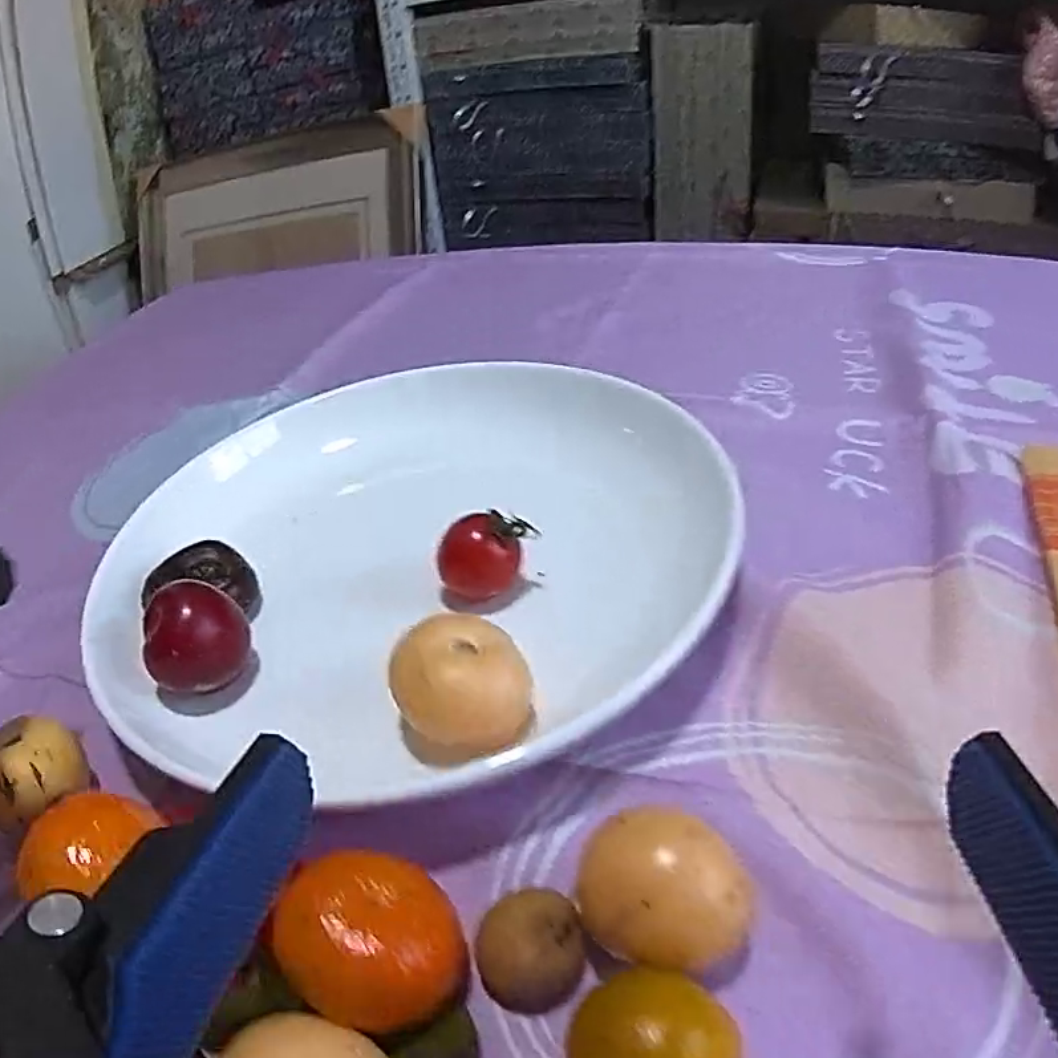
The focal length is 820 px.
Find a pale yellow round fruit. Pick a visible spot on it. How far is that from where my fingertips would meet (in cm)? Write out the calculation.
Where the fingertips would meet: at (634, 746), depth ≈ 12.9 cm
Pale yellow round fruit: at (458, 675), depth ≈ 22.7 cm
Ahead = object depth - fingertip depth = 22.7 - 12.9 = 9.8 cm
Right of the fingertips ≈ -4.9 cm
Down from the fingertips ≈ 0.7 cm
Total distance = sqrt(ahead^2 + right^2 + down^2) = sqrt(9.8^2 + (-4.9)^2 + 0.7^2) = 11.0 cm
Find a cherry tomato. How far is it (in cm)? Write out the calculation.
Location: (481, 548)
Edge pixels: (442, 539), (519, 572)
Size in the image = sqrt((519 - 442)^2 + (572 - 539)^2) = 84 px
Physical size ≈ 3.0 cm
Depth = focal length * physical size / size in the image = 820 * 3.0 / 84 = 29.3 cm
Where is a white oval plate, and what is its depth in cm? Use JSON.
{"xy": [341, 489], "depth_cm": 36.9}
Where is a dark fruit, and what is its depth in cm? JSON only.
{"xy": [193, 627], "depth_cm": 24.4}
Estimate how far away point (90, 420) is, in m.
0.50
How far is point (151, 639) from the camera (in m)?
0.24
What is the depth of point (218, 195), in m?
1.31
